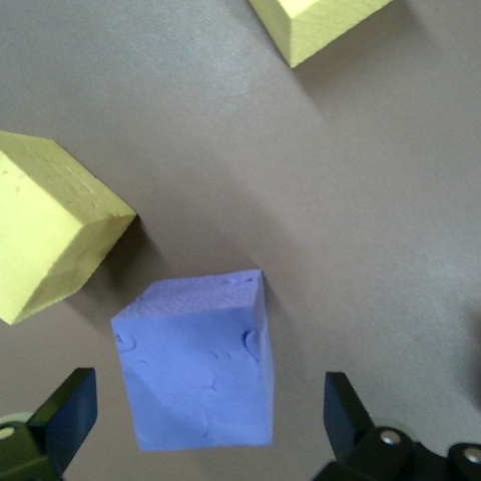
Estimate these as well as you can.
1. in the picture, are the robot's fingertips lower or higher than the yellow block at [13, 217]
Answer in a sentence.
The robot's fingertips are lower in the picture.
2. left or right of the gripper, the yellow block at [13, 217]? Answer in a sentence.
With respect to the fingers, the yellow block at [13, 217] is located on the left.
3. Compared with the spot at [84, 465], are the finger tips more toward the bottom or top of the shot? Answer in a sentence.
The finger tips are closer to the top edge than the spot at [84, 465].
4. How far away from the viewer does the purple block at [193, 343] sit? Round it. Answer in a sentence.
By my estimate, the purple block at [193, 343] is 0.16 m from the camera.
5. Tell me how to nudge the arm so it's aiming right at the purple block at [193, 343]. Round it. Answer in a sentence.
Along its own axes, the gripper should go toward the purple block at [193, 343] by 0.01 m to the left and 0.02 m up.
